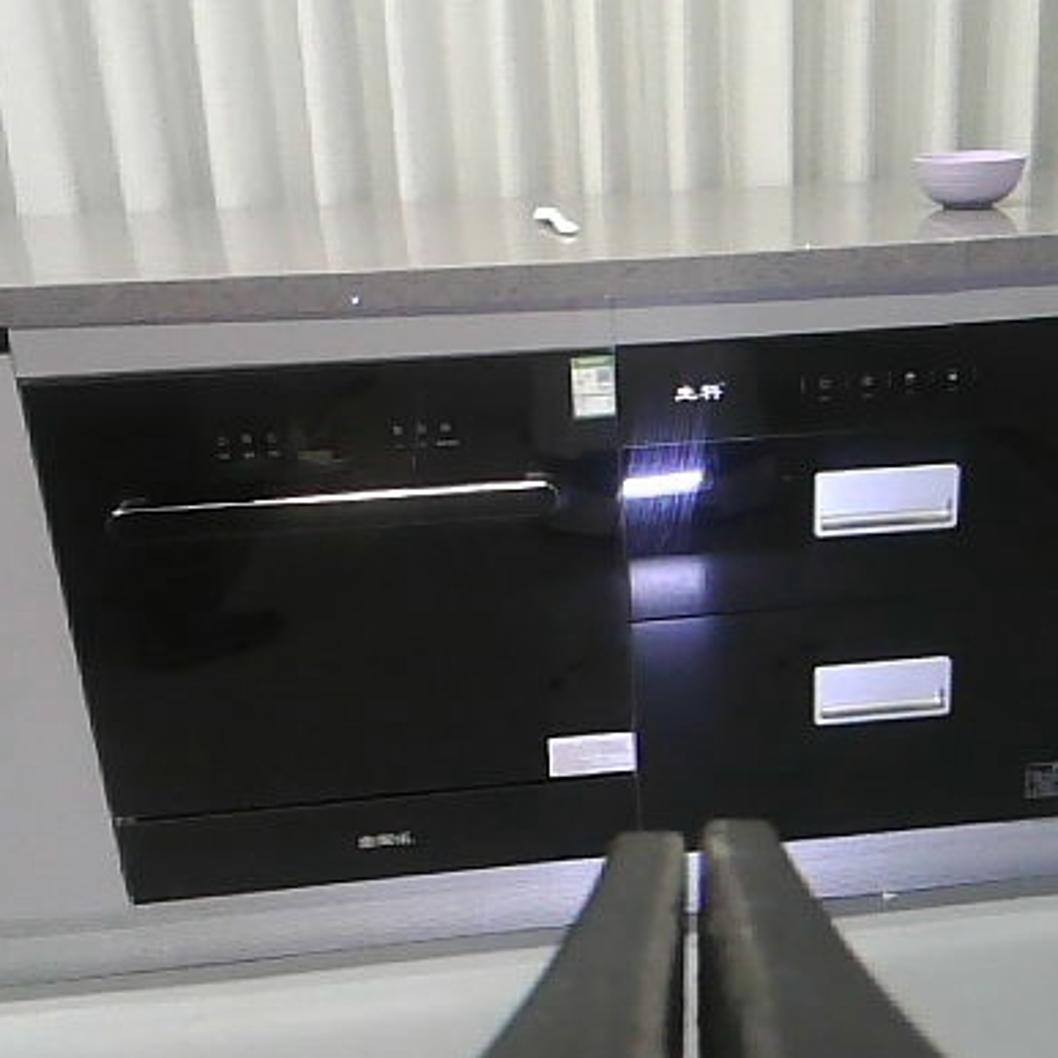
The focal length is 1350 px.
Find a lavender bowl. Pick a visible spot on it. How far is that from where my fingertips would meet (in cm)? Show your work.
Where the fingertips would meet: pixel (685, 917), depth ~ 12.0 cm
Lavender bowl: pixel (974, 179), depth ~ 156.1 cm
Ahead = object depth - fingertip depth = 156.1 - 12.0 = 144.1 cm
Right of the fingertips ~ 33.4 cm
Down from the fingertips ~ -48.9 cm
Total distance = sqrt(ahead**2 + right**2 + down**2) = sqrt(144.1**2 + 33.4**2 + (-48.9)**2) = 155.8 cm
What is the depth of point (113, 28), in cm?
181.2
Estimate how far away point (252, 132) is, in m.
1.904
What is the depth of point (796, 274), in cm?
137.4
